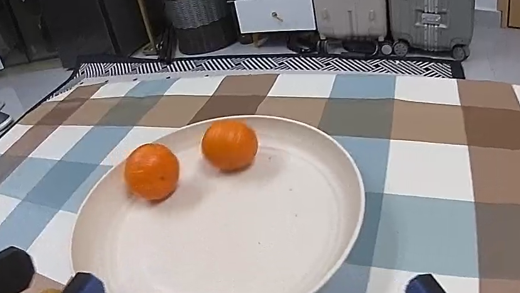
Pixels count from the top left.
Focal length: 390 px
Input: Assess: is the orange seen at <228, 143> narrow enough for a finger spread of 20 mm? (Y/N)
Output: N
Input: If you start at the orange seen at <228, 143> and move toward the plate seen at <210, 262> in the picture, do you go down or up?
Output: down
